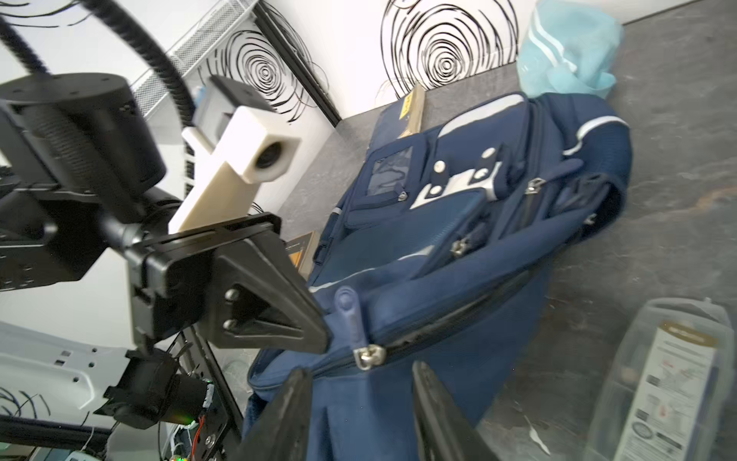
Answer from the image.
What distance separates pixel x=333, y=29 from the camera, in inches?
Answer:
27.1 inches.
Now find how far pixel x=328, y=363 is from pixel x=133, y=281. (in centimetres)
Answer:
10.7 centimetres.
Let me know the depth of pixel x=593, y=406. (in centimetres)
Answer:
18.7 centimetres.
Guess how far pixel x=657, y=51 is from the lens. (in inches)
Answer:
12.0 inches.
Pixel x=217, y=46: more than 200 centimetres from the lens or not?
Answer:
No.
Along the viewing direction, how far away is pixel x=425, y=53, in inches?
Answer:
23.6 inches.
